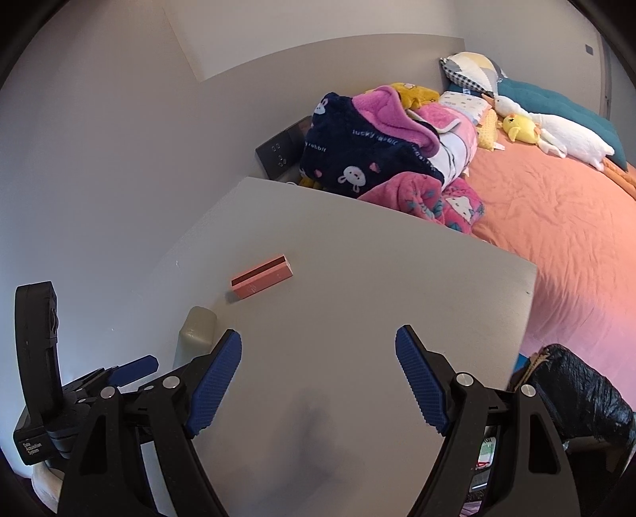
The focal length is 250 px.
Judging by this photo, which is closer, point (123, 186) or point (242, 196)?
point (123, 186)

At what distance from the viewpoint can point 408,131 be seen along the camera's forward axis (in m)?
0.360

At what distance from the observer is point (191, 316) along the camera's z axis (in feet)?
0.733

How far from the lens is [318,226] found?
0.966 ft

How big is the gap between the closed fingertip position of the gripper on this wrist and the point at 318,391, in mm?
80

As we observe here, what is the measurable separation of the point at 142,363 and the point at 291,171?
0.471 meters

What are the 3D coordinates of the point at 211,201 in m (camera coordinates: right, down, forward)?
(-0.200, -0.123, 0.412)

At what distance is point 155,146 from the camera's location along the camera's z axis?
0.947ft

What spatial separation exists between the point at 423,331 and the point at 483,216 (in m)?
0.553

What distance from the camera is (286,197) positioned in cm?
35.3

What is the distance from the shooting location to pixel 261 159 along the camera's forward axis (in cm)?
45.1

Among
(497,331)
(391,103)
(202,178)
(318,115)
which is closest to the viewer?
(497,331)

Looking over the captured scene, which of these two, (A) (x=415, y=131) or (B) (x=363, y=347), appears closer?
(B) (x=363, y=347)

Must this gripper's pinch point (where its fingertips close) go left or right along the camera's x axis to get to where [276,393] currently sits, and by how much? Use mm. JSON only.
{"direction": "left", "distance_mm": 37}

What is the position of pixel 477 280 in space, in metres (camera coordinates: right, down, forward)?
(0.148, 0.012, 0.193)

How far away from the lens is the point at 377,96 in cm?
35.7

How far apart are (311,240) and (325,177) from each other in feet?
0.711

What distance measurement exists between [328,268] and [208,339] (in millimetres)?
139

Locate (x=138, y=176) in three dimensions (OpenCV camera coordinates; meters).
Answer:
(-0.286, -0.145, 0.289)

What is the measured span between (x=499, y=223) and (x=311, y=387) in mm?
643

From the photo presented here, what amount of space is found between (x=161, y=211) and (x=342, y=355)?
366 mm

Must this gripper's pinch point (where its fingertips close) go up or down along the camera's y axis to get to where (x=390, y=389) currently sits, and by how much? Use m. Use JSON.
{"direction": "down", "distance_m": 0.056}

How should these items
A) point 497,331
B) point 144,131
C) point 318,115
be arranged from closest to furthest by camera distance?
point 497,331, point 144,131, point 318,115

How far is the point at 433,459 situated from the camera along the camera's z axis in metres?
0.120

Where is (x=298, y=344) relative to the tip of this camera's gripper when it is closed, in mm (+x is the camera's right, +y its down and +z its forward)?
(-19, 31, 80)

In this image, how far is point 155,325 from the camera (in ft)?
0.899

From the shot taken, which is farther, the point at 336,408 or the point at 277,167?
the point at 277,167
